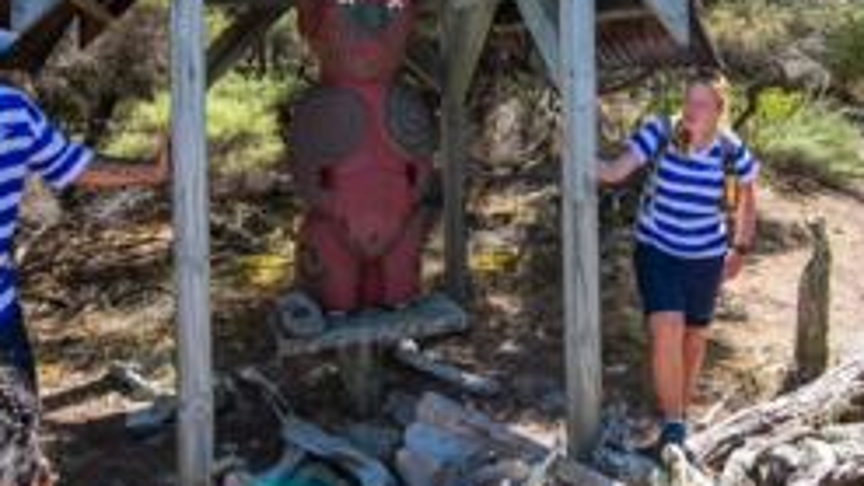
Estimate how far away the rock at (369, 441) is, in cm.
463.3
